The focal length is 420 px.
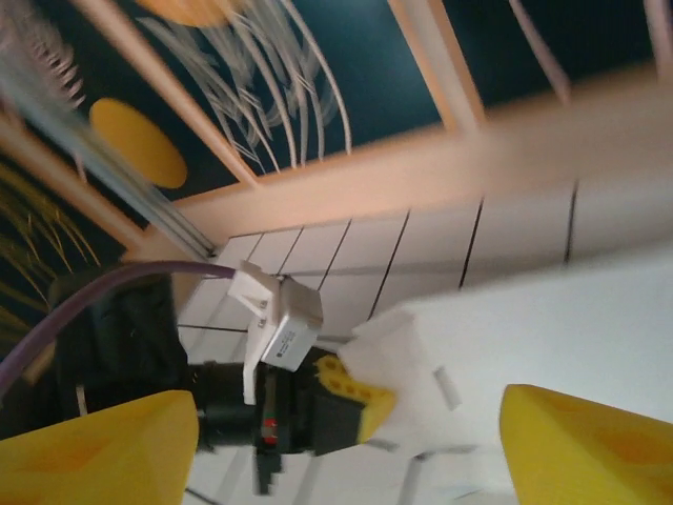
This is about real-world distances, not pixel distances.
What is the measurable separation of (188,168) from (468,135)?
0.458 meters

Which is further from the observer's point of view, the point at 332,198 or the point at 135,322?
the point at 332,198

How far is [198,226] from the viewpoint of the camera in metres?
0.838

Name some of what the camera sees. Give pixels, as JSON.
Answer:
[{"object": "white sheet", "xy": [526, 327]}]

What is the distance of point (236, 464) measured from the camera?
44.6 centimetres

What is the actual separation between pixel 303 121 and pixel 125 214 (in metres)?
0.440

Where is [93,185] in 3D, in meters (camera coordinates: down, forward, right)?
(-0.125, 0.725, -0.428)

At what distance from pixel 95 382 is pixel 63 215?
0.563m

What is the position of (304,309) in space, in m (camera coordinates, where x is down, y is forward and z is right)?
(0.031, 0.242, -0.018)

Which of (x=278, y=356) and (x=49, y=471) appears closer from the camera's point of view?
(x=49, y=471)

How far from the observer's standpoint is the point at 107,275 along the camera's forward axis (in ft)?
0.773

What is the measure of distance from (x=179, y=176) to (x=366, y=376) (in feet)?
1.830

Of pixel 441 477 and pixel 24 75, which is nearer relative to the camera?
pixel 441 477

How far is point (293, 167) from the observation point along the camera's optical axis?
586mm

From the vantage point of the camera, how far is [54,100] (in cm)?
66.0

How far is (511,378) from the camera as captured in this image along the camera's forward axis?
10.15 inches

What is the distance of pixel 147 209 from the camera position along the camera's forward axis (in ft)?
2.557

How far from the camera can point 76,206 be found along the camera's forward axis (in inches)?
27.64
